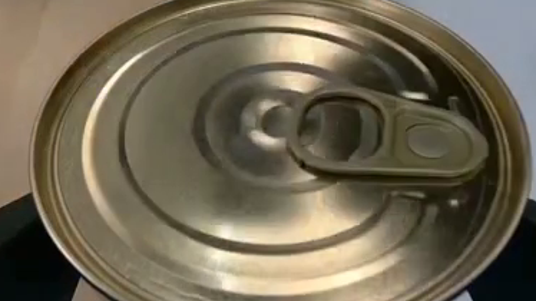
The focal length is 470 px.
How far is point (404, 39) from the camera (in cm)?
9.9
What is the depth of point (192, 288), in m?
0.067
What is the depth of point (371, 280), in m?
0.068
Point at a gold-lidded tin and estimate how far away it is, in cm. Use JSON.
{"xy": [237, 214], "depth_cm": 7.6}
